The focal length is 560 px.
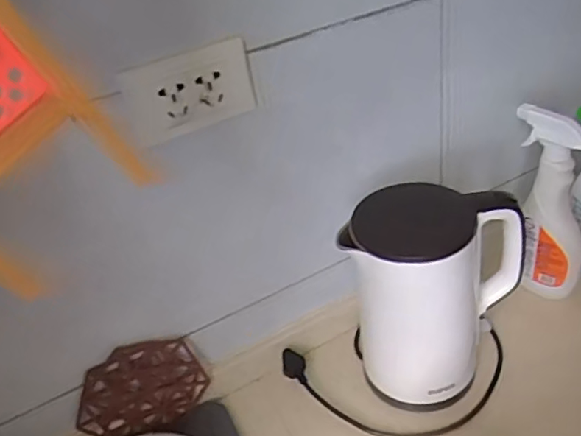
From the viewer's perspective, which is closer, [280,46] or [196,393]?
[280,46]

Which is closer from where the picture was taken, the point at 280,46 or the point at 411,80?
the point at 280,46

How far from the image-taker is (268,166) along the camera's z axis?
59.7 centimetres

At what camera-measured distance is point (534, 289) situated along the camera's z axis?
2.514 feet

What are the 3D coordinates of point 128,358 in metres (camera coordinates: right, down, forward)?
(-0.180, 0.156, 0.641)

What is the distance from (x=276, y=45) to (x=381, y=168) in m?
0.210

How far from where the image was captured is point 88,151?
0.517 meters

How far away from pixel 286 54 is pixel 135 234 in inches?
9.31

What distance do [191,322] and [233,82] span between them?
0.921ft

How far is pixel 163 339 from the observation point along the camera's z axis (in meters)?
0.648

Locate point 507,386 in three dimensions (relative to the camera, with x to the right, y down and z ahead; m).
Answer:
(0.268, 0.208, 0.682)

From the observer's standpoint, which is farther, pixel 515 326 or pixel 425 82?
pixel 515 326

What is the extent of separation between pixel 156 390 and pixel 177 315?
0.325 feet

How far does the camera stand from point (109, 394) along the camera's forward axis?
644mm

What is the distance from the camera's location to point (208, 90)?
520 mm

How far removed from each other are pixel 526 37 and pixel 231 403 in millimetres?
664

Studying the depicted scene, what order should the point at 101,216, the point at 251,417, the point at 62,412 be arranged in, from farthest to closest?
the point at 251,417, the point at 62,412, the point at 101,216

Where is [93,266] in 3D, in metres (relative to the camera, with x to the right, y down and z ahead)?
(-0.199, 0.049, 0.583)

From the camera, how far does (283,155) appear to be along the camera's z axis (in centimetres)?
60.1

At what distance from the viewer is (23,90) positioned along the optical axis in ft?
0.875

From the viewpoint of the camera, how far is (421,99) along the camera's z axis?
0.669m

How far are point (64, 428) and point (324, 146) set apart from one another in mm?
421

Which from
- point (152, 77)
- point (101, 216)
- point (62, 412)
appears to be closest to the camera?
point (152, 77)
